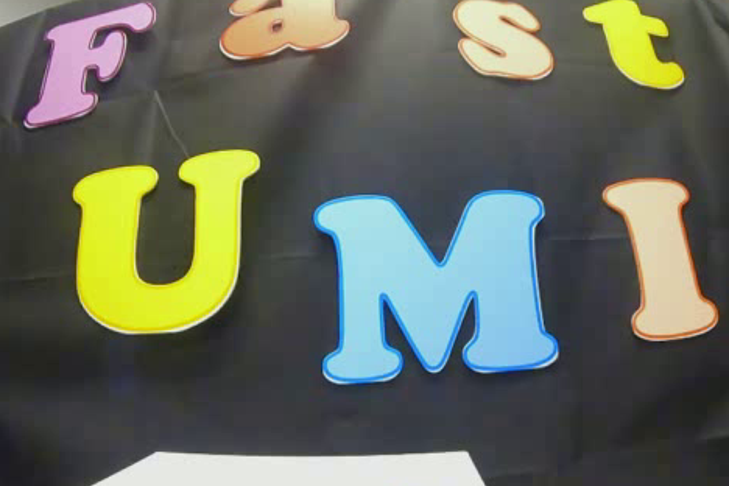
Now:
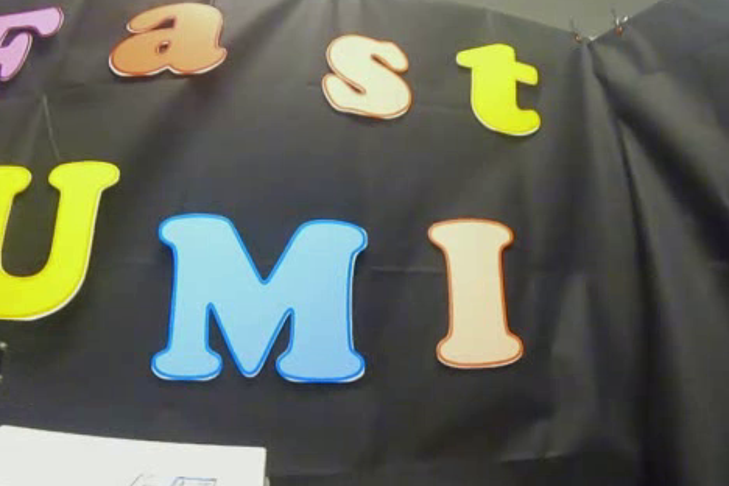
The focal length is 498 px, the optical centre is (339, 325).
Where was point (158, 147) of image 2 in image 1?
[294, 129]
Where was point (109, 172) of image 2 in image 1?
[248, 159]
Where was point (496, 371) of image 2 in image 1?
[693, 341]
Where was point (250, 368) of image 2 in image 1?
[434, 362]
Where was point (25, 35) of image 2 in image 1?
[117, 33]
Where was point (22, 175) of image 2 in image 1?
[147, 174]
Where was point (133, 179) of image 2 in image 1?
[273, 166]
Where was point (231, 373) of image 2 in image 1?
[413, 369]
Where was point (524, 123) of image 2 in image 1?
[669, 76]
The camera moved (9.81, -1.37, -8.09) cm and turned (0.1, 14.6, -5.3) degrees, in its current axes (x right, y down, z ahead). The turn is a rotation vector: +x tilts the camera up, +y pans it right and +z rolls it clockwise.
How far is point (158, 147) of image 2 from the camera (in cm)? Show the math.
Same point in image 1: (294, 129)
Lens distortion: too large to triangulate
Depth ≈ 78.2 cm
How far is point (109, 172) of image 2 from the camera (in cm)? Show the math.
Same point in image 1: (248, 159)
Lens distortion: too large to triangulate
Depth ≈ 75.5 cm
